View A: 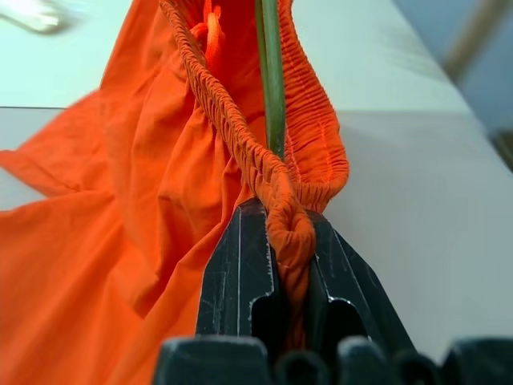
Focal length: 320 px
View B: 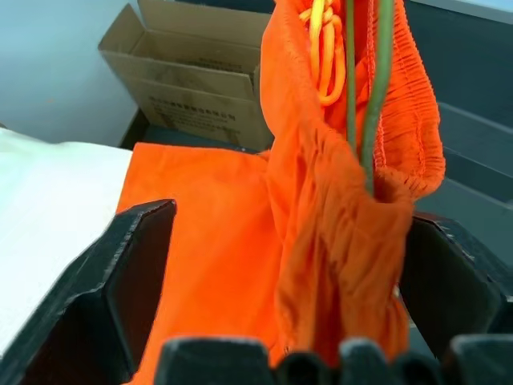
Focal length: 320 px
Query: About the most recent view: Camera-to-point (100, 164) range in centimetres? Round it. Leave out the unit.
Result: 35
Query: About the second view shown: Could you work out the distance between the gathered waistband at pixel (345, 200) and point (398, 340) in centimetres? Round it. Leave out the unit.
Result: 4
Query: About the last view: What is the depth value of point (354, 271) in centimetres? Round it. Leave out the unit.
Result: 7
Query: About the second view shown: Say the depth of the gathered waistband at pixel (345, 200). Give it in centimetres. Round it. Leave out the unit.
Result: 7
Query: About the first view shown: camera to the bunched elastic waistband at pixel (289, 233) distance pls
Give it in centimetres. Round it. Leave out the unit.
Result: 6
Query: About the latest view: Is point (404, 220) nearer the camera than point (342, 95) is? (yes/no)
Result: yes
